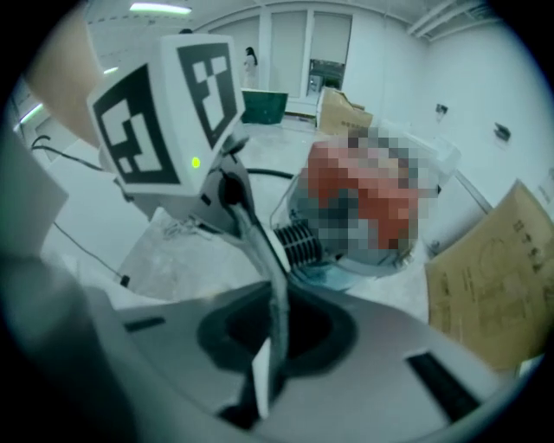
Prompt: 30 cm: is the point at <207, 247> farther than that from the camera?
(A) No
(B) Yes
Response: (B) Yes

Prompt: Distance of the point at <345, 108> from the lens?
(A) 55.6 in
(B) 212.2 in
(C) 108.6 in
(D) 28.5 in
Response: (A) 55.6 in

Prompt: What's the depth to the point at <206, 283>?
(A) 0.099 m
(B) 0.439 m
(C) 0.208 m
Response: (B) 0.439 m

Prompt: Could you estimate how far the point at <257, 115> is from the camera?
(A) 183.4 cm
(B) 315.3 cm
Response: (A) 183.4 cm

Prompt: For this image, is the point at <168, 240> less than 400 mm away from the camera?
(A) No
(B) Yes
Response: (A) No

